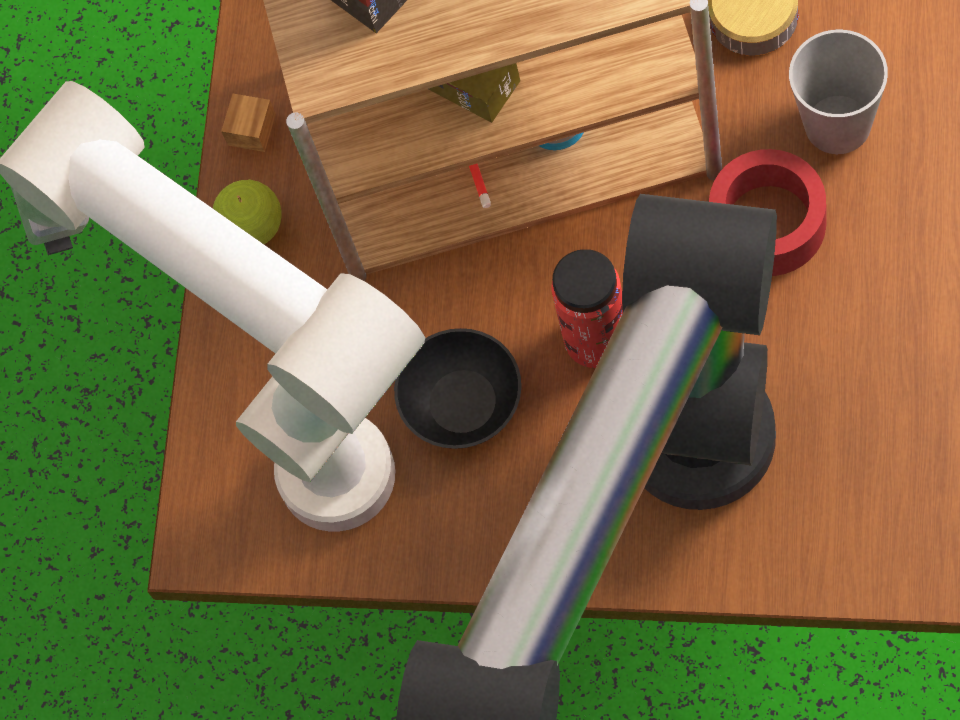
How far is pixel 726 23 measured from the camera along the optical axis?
2.615m

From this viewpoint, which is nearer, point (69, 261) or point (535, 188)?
point (535, 188)

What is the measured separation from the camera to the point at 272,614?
3.151 m

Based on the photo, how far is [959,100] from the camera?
8.519ft

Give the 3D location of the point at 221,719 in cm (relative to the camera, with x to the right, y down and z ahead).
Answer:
(-29.0, 40.3, 311.4)

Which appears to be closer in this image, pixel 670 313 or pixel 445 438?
pixel 670 313

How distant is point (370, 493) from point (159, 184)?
1.450 feet

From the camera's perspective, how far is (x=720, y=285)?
225.9 centimetres

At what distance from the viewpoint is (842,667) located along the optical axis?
3052 millimetres

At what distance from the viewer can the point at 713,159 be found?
255.4 centimetres

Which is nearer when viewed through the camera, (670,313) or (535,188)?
(670,313)

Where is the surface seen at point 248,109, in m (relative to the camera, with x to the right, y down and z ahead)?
(-0.221, -0.239, 2.646)

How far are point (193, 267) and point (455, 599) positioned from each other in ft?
1.645

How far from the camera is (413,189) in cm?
261.7

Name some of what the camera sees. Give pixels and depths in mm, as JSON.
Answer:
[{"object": "jar", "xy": [586, 303], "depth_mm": 2408}, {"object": "cup", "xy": [838, 88], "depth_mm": 2598}]

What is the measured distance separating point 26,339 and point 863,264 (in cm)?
117.8

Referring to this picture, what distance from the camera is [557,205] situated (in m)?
2.593

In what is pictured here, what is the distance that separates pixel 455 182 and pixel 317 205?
0.441ft
